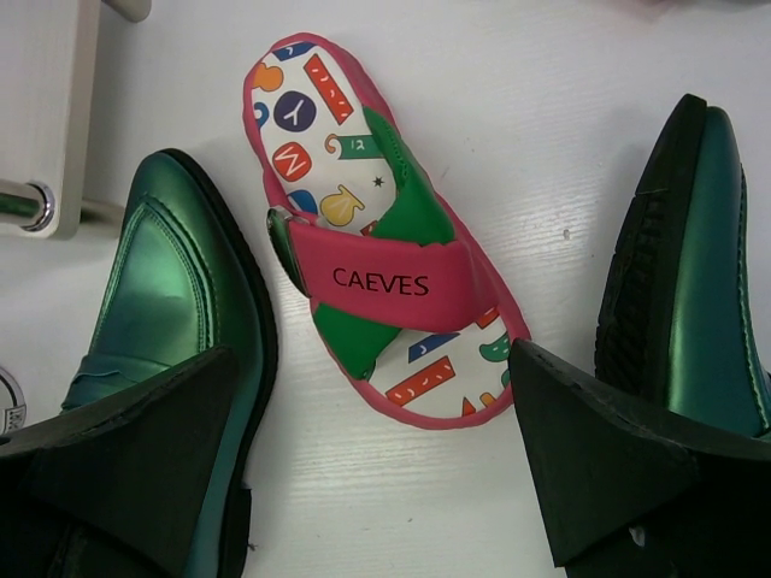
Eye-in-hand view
In a selfie-style mirrored version of this photo, is the loafer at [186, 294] on the right side?

Yes.

To move the loafer toward the frame edge it is already nearest, should the wrist yaw left or right?

Right.

